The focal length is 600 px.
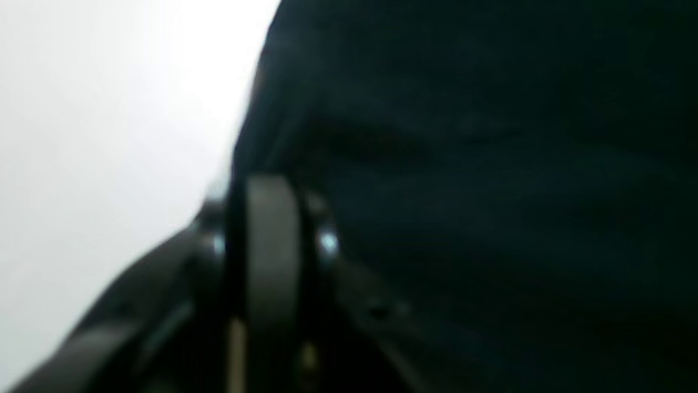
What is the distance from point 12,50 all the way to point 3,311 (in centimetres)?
7.1

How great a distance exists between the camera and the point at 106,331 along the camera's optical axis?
74mm

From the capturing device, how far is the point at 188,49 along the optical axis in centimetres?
16.7

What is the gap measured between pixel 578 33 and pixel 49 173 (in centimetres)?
15.8

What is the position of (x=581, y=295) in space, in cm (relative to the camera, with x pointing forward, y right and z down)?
(16.3, 5.8, 2.6)

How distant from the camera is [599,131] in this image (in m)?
0.188

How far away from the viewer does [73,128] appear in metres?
0.153

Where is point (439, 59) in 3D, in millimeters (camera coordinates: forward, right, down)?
(182, 24, -38)

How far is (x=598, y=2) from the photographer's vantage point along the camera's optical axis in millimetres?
202

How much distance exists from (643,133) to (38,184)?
0.169m

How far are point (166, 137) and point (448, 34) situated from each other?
8.6 centimetres

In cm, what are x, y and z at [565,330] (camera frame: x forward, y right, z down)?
(16.1, 5.4, 3.5)

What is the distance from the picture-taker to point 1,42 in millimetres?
155

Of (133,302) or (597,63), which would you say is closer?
(133,302)

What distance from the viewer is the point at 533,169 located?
17.4cm

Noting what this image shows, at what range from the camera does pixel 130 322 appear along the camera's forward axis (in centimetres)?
7.7

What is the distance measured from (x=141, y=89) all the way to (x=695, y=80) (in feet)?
0.530

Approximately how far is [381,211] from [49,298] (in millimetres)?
87

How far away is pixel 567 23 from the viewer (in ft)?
0.647
